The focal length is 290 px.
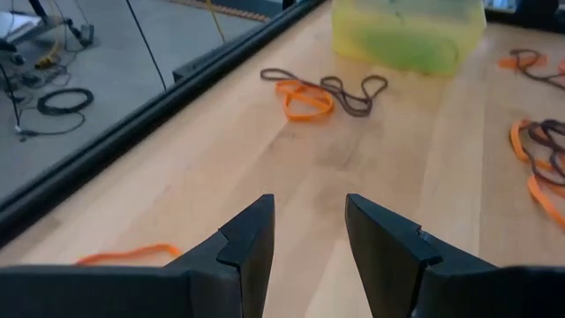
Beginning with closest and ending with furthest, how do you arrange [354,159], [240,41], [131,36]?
[354,159], [240,41], [131,36]

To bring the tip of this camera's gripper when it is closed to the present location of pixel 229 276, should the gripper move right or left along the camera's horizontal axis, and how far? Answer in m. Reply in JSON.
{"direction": "left", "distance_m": 0.020}

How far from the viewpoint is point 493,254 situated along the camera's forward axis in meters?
0.20

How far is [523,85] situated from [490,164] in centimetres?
18.0

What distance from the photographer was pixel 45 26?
2170 mm

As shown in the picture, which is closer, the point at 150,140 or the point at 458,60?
the point at 150,140

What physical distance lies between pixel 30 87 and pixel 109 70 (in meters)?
0.48

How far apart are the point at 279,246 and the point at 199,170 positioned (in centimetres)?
10.1

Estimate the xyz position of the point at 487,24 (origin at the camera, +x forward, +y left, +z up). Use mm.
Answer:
(499, -358, 242)

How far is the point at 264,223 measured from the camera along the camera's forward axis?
0.08 meters

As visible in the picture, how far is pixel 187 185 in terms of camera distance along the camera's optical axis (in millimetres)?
242

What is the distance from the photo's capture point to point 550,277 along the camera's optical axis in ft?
0.11

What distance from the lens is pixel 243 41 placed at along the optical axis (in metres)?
0.40

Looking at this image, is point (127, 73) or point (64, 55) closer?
point (127, 73)

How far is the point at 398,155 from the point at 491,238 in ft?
0.33

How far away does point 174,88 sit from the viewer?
30.8 cm

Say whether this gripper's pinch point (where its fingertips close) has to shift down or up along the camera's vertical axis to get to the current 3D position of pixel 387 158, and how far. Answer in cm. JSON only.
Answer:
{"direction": "up", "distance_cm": 2.2}

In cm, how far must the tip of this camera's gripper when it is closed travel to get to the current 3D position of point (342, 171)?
15.3

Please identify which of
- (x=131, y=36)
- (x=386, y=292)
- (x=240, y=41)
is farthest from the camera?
(x=131, y=36)

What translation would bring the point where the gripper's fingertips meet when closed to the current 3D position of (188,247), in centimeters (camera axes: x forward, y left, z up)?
(9.4, 7.9, -4.2)

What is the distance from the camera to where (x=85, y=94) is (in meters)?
1.80

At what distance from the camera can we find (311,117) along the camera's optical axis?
30.6 cm

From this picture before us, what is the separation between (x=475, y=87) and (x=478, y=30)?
0.07m

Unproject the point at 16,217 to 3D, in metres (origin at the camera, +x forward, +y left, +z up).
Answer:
(0.204, 0.193, -0.040)

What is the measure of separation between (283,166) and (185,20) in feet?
9.41

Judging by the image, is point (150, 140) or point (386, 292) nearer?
point (386, 292)

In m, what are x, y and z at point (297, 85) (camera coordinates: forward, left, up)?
(0.346, -0.015, 0.093)
